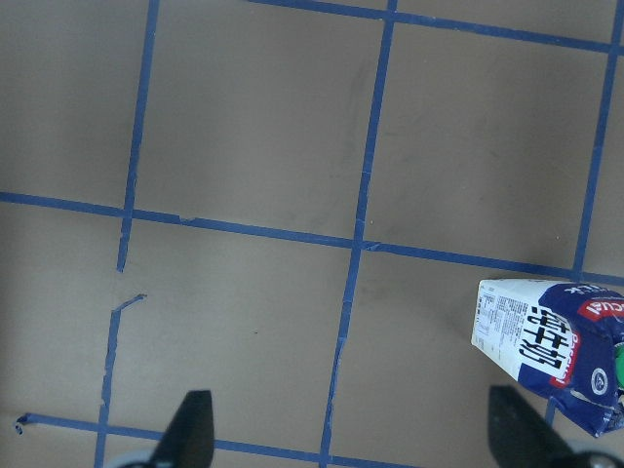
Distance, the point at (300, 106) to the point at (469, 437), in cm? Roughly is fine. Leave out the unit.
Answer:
40
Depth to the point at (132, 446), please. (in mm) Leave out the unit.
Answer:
495
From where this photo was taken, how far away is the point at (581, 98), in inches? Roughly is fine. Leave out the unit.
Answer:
19
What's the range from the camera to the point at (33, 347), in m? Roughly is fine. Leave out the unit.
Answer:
0.49
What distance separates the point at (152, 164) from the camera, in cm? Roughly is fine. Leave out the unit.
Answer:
47
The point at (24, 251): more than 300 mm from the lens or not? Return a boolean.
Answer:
true
